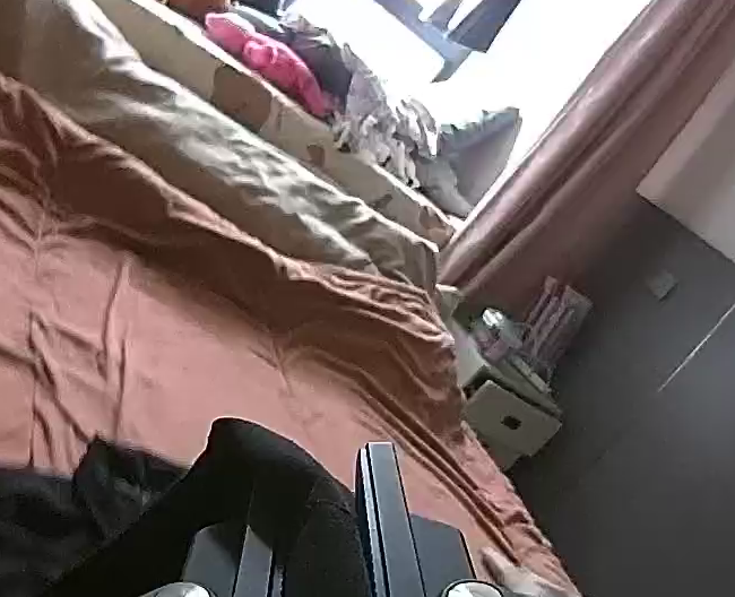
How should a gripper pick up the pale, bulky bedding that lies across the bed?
Pinch a raised fold firmly and lift slowly, so that the fabric does not slip or snag.
When you look at this picture and think about how far things are from the camera, which would you say is nearer, the surface at x=139, y=171 or the beige duvet at x=112, y=87?
The surface at x=139, y=171.
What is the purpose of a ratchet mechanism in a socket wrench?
It allows the handle to swing back without turning the fastener, so that the tool need not be repositioned after each stroke.
Compute the depth of the surface at x=718, y=121 in camera coordinates. Use feet. A rough figure will do.
7 feet.
What depth does the camera see the surface at x=715, y=594 at (feet)? A rough figure will do.
5 feet.
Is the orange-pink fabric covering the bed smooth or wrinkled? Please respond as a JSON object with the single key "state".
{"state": "wrinkled"}
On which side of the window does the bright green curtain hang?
The curtain is pinkish, not green; it hangs on the right.
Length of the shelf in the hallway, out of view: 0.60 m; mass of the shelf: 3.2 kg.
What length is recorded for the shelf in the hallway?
0.60 m
